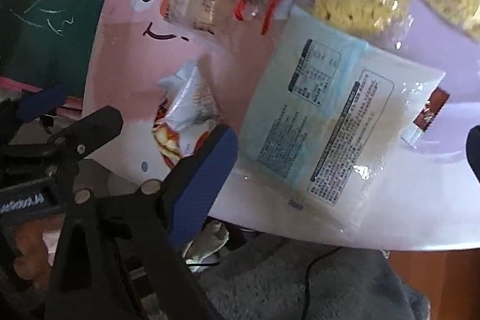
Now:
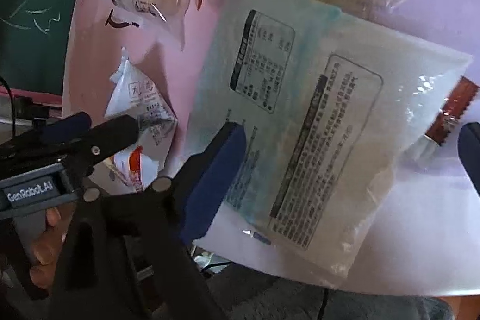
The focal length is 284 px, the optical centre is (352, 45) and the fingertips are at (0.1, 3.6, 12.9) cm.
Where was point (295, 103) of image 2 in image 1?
[338, 99]
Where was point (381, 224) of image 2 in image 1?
[384, 188]
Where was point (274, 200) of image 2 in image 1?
[314, 169]
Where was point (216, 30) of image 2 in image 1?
[276, 50]
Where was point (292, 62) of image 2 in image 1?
[338, 73]
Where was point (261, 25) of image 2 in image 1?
[316, 49]
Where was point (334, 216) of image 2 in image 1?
[357, 177]
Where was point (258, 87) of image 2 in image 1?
[311, 89]
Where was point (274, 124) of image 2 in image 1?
[321, 114]
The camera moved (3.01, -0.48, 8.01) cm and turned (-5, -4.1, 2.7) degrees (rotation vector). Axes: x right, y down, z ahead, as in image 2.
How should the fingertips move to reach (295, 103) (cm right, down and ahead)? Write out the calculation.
Match in image 1: (338, 99)
Lens distortion: small
Without the rotation = (338, 99) rotated by (5, 4.1, -2.7) degrees = (360, 74)
Disparity in x = 360 - 295 = 65 px
Pixels from centre = 360 - 352 = 8 px
Depth = (focal length * move right - pixels from centre * move ahead) / disparity = (284 * 3.01 - 8 * 8.01) / 65 = (854.84 - 64.08) / 65 = 790.76 / 65 = 12.2 cm
Right of the camera = (x - centre x) * depth / focal length = (295 - 352) * 12.2 / 284 = -2.4 cm
Down from the camera = (y - centre y) * depth / focal length = (103 - 45) * 12.2 / 284 = 2.5 cm
From the fingertips = (right, down, depth) - fingertips = (-2.4, 2.5, 12.2) - (0.1, 3.6, 12.9) = (-2.5, -1.1, -0.7) cm
Is that point where the fingertips would close? maybe
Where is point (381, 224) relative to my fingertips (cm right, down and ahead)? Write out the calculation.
Match in image 1: (384, 188)
Lens distortion: too large to triangulate
Depth by eye: about 13.9 cm
Right of the camera: about 1.7 cm
Down from the camera: about 10.3 cm
From the fingertips = (right, down, depth) - fingertips = (1.7, 10.3, 13.9) - (0.1, 3.6, 12.9) = (1.6, 6.7, 1.0) cm
Is that point where the fingertips would close? no
